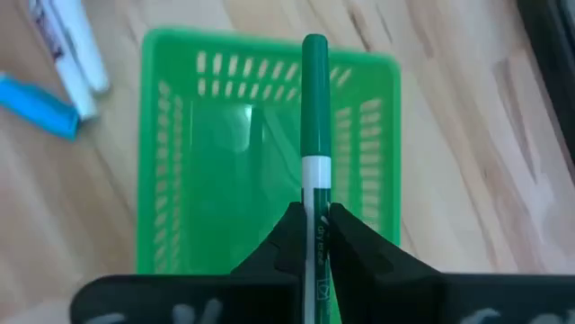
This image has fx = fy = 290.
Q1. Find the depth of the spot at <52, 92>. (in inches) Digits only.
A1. 6.0

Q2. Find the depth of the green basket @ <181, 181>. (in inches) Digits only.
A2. 6.5

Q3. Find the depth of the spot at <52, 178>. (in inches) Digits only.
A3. 5.9

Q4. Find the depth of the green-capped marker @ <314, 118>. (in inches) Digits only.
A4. 3.9

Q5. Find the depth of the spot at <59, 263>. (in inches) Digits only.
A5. 5.9

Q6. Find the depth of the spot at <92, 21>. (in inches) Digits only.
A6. 6.2

